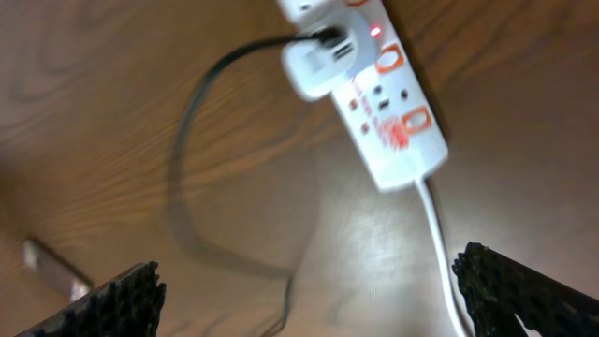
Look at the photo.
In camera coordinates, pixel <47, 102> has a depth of 42.9cm.
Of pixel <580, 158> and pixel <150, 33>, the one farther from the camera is pixel <150, 33>.
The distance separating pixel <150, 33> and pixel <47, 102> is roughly 22.3cm.
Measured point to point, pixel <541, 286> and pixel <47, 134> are 58.1cm apart.
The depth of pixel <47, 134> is 45.1cm.
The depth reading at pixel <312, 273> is 36.4cm.
